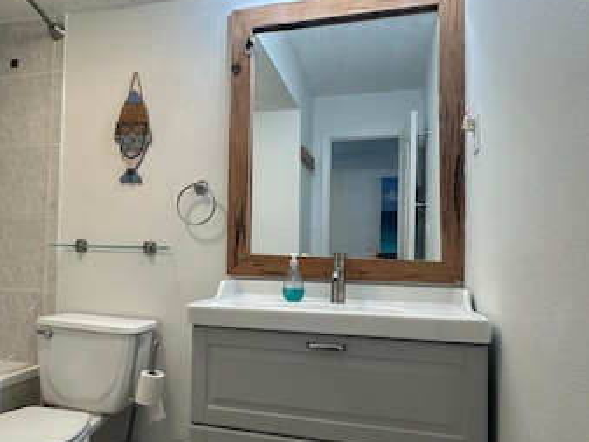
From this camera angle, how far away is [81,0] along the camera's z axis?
1899 mm

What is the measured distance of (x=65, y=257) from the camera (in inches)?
75.1

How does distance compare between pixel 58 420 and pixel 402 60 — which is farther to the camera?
pixel 402 60

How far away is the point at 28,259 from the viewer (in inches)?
75.9

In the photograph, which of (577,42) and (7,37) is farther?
(7,37)

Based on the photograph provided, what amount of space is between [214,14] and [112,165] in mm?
807

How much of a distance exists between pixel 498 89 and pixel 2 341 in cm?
228

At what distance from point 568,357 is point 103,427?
1837 mm

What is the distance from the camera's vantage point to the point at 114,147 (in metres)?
1.91

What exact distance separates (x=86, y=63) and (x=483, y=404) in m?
2.10

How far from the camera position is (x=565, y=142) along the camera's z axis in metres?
0.75

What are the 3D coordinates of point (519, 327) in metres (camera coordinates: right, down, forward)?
(0.48, 0.24, 0.98)

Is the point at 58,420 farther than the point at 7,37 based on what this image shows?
No

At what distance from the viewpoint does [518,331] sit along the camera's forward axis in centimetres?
99

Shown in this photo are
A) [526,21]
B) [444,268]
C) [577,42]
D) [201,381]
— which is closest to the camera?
[577,42]

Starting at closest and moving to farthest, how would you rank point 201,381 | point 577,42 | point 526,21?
1. point 577,42
2. point 526,21
3. point 201,381

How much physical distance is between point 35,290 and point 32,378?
0.40 m

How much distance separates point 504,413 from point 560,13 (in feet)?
2.84

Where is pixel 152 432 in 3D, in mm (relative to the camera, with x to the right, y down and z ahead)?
(-634, 932, 1765)

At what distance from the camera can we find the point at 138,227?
186cm

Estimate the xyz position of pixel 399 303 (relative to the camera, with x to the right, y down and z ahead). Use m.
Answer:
(0.37, 0.31, 1.61)

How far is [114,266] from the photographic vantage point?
6.12 ft

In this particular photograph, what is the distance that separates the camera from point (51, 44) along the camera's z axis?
201cm
